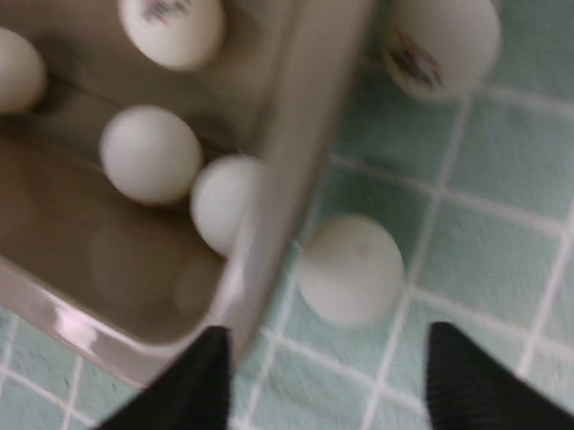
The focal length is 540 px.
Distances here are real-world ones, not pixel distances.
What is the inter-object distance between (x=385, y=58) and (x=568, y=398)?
0.481 ft

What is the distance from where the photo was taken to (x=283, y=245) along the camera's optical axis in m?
0.15

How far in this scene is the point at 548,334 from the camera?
0.20 metres

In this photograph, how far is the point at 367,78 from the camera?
0.730 feet

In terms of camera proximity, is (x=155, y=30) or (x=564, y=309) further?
(x=155, y=30)

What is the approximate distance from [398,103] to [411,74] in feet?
0.04

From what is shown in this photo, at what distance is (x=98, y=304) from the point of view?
0.17 meters

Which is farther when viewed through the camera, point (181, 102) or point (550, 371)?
point (181, 102)

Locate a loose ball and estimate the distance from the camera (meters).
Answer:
(351, 269), 0.207 meters

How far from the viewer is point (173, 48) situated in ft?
0.76

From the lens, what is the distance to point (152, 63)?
262 mm

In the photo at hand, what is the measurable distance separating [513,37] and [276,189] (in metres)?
0.12

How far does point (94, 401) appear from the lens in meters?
0.27

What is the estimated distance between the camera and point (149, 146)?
218 millimetres

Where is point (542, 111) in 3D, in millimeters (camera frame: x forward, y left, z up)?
(197, -94, 38)

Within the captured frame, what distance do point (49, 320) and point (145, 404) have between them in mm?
98

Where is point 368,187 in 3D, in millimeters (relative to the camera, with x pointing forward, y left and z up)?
(222, -34, 11)
